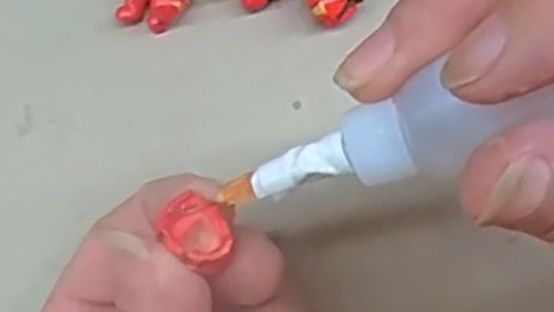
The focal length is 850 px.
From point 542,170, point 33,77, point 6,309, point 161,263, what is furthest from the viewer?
point 33,77

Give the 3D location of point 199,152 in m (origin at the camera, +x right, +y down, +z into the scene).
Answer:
(-0.023, -0.001, 0.255)

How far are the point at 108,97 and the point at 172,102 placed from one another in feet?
0.06

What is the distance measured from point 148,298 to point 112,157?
84 mm

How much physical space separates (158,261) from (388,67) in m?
0.06

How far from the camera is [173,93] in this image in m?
0.26

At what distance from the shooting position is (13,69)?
0.26 meters

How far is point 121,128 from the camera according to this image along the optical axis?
25.5cm

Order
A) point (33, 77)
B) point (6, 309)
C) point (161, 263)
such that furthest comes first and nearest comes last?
point (33, 77), point (6, 309), point (161, 263)

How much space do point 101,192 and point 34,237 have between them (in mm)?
23

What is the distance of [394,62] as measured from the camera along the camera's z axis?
15.4cm

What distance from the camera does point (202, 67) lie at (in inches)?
10.36

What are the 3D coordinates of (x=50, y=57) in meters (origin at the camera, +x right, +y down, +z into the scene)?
(-0.070, -0.030, 0.260)

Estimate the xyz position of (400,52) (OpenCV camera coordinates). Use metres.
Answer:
(0.022, -0.018, 0.153)

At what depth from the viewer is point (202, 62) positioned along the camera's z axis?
0.26 meters

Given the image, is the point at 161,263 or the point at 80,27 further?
the point at 80,27

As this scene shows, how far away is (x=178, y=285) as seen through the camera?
0.584 feet

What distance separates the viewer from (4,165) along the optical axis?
0.25m

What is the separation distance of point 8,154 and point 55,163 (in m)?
0.01

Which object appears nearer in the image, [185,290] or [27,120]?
[185,290]

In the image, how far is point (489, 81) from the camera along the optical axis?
0.435ft

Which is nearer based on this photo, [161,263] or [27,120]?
[161,263]

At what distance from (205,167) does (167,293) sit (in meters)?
0.08
